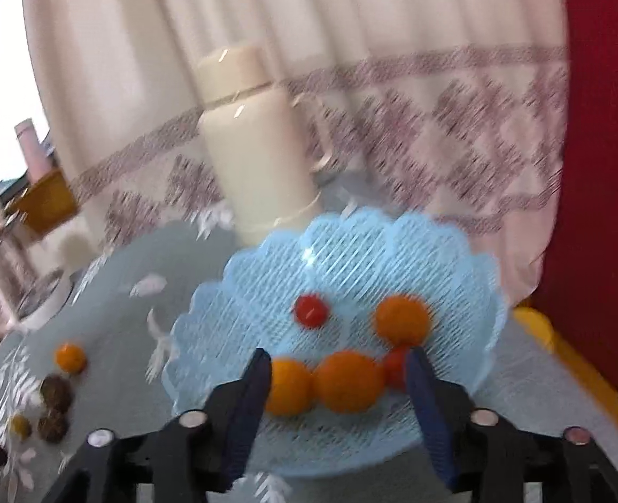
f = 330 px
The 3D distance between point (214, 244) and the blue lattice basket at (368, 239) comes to 25.8 cm.
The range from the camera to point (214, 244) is 45.4 cm.
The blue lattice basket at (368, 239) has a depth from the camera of 27.3 cm.
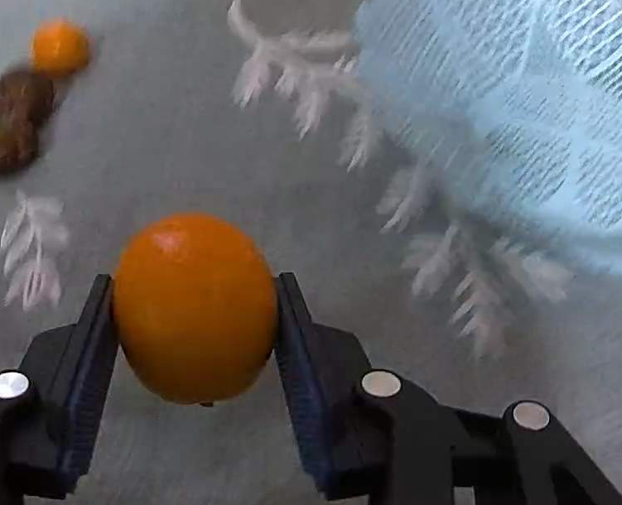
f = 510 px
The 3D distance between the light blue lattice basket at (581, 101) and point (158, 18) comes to 28.0 cm.
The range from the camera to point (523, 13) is 24.9 cm.
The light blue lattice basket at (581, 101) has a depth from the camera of 23.3 cm.
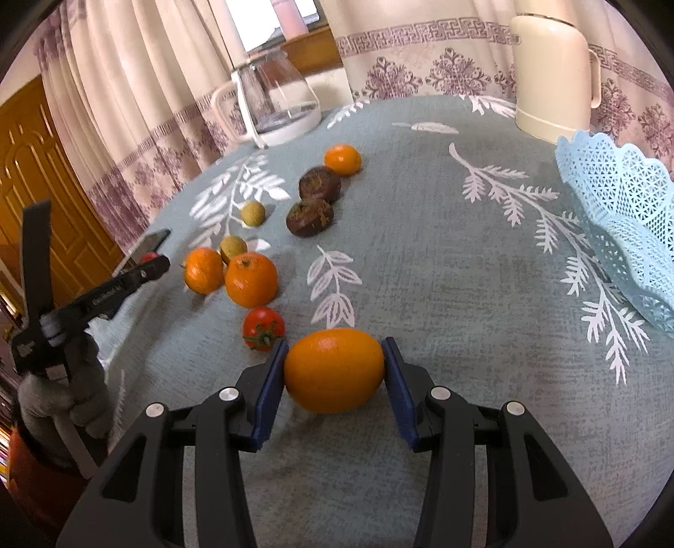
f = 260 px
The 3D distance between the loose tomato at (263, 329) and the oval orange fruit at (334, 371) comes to 6.1 cm.
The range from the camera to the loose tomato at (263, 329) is 14.1 cm.
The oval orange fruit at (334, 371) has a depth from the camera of 9.5 cm.
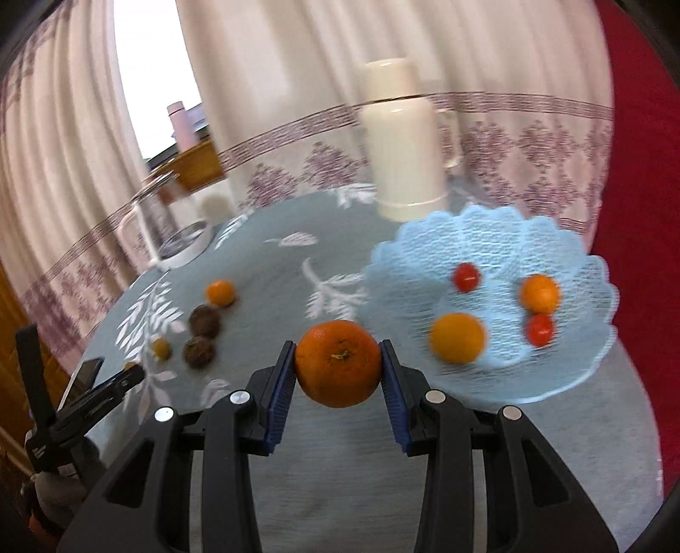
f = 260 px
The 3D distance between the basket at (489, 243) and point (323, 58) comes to 50.7 cm.
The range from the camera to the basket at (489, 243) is 24.6 cm.
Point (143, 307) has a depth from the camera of 38.5 cm.
